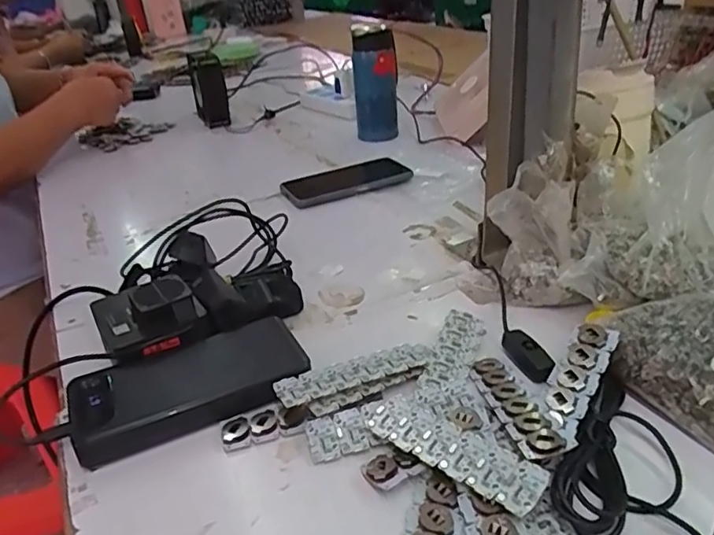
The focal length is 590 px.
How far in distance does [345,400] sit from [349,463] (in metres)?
0.043

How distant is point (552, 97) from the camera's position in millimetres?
474

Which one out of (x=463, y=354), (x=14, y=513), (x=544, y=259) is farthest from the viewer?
(x=14, y=513)

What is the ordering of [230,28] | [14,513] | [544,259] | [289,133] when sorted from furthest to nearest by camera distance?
[230,28] → [14,513] → [289,133] → [544,259]

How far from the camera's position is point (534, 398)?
369 millimetres

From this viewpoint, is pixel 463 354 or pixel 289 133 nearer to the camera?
pixel 463 354

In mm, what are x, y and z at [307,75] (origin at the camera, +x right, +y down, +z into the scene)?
(-120, -462, 1416)

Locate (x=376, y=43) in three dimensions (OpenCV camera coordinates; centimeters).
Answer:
(2.8, -32.3, 84.9)

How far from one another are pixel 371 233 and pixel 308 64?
897 millimetres

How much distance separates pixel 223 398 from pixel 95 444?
0.079 meters

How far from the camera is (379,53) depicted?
85.5 centimetres

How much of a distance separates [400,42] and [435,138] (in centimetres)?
67.1

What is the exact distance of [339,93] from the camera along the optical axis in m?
1.060

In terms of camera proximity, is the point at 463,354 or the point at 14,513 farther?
the point at 14,513

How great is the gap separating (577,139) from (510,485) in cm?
31.4

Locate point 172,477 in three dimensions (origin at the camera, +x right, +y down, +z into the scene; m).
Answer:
(-0.112, 0.128, 0.357)

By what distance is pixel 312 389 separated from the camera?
0.379m

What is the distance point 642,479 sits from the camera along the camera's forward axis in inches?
12.47

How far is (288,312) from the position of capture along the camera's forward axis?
504 mm

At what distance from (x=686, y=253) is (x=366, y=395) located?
0.240 metres

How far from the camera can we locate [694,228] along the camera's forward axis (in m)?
0.419

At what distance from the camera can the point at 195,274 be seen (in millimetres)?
508

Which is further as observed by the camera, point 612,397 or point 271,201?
point 271,201
